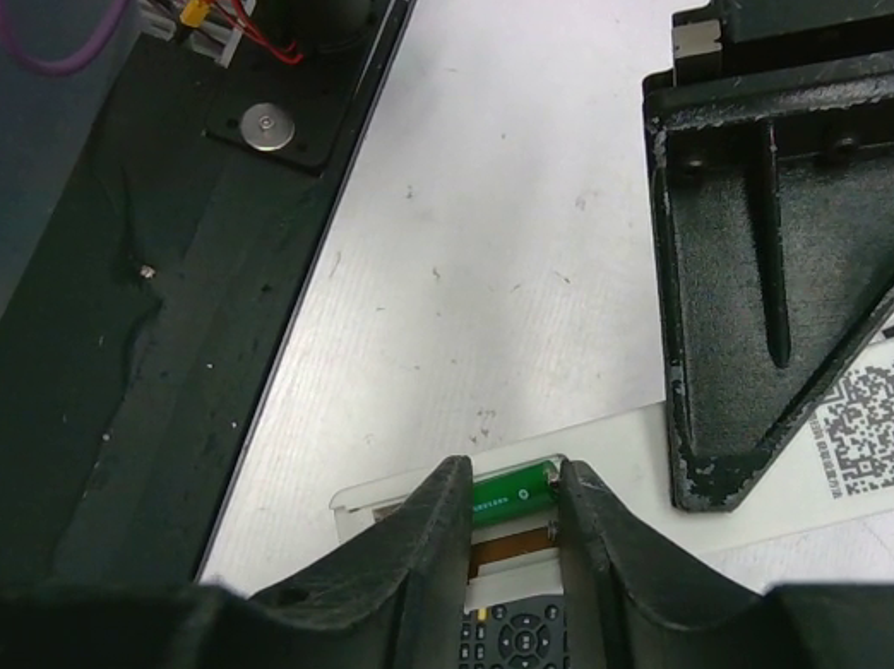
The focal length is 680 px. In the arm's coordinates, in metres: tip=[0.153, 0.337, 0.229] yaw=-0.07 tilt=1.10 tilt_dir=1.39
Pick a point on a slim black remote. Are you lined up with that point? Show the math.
Slim black remote: at (512, 644)
Spot straight below the gripper: (508, 481)
Error right in the picture ≈ 0.044 m
Error up in the picture ≈ -0.063 m
Picture right, in the arm's axes = (cos(yaw), sin(yaw)) = (cos(-0.07), sin(-0.07)) = (0.998, -0.070)
Picture up, in the arm's axes = (-sin(yaw), cos(yaw)) = (0.070, 0.998)
Move = error right × picture right + error up × picture up = 0.044 × (0.998, -0.070) + (-0.063) × (0.070, 0.998) = (0.040, -0.066) m
New position = tip + move = (0.153, 0.337) + (0.040, -0.066) = (0.193, 0.271) m
Length of the move = √(0.040² + (-0.066)²) = 0.077 m
Lined up (within 0.02 m)? 0.077 ≥ 0.02, so no
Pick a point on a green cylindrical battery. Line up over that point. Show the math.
Green cylindrical battery: at (504, 498)
Spot straight below the gripper: (508, 481)
Error right in the picture ≈ -0.001 m
Error up in the picture ≈ -0.003 m
Picture right, in the arm's axes = (cos(yaw), sin(yaw)) = (cos(-0.07), sin(-0.07)) = (0.998, -0.070)
Picture up, in the arm's axes = (-sin(yaw), cos(yaw)) = (0.070, 0.998)
Move = error right × picture right + error up × picture up = -0.001 × (0.998, -0.070) + (-0.003) × (0.070, 0.998) = (-0.001, -0.003) m
New position = tip + move = (0.153, 0.337) + (-0.001, -0.003) = (0.152, 0.334) m
Length of the move = √((-0.001)² + (-0.003)²) = 0.003 m
Lined up to begin with (within 0.02 m)? 0.003 < 0.02, so yes
